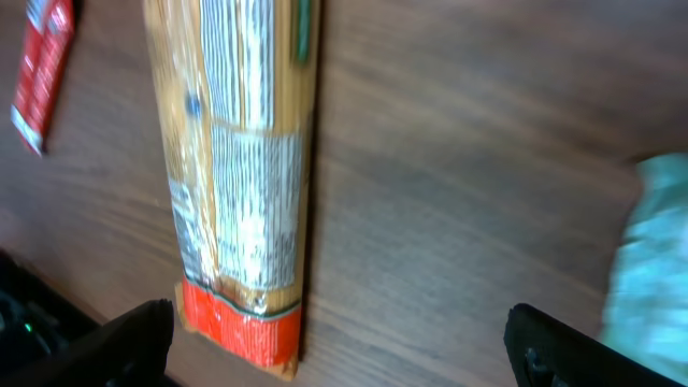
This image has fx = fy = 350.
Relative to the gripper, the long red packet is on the left.
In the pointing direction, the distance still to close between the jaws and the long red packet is 0.159 m.
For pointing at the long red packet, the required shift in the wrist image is up.
